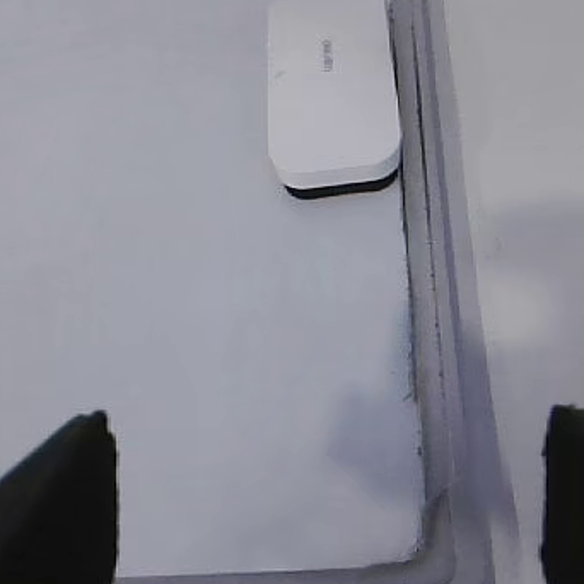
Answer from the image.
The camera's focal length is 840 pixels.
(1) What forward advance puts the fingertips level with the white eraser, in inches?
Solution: about 11.2 inches
